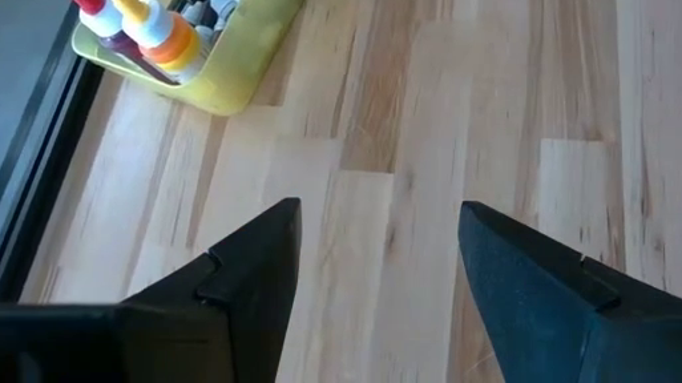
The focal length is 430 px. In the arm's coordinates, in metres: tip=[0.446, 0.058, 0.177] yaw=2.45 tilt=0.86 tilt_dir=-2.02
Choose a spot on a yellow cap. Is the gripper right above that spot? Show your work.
Yellow cap: pixel (130, 5)
Going straight down, the gripper lands at: (444, 306)
Gap right in the picture ~ -0.150 m
Gap up in the picture ~ 0.153 m
Picture right, in the arm's axes = (cos(yaw), sin(yaw)) = (cos(2.45), sin(2.45)) = (-0.770, 0.638)
Picture up, in the arm's axes = (-sin(yaw), cos(yaw)) = (-0.638, -0.770)
Move = gap right * picture right + gap up * picture up = -0.150 * (-0.770, 0.638) + 0.153 * (-0.638, -0.770) = (0.018, -0.214) m
Target = tip + move = (0.446, 0.058) + (0.018, -0.214) = (0.464, -0.156) m
Length of the move = sqrt(0.018**2 + (-0.214)**2) = 0.215 m
Lined up (within 0.02 m)? 0.215 >= 0.02, so no
